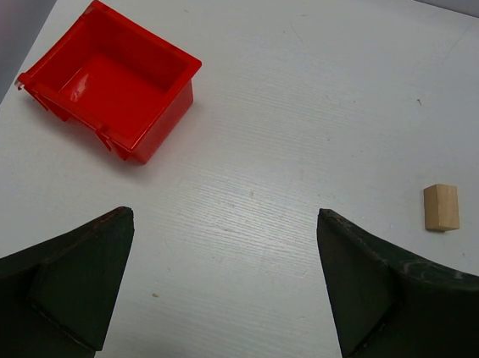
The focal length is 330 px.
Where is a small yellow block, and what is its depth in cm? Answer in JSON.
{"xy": [442, 217], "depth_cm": 36.9}
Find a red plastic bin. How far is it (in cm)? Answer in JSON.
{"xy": [110, 75], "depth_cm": 41.6}
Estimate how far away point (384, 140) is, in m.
0.418
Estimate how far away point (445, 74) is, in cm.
45.3
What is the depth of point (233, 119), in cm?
41.3
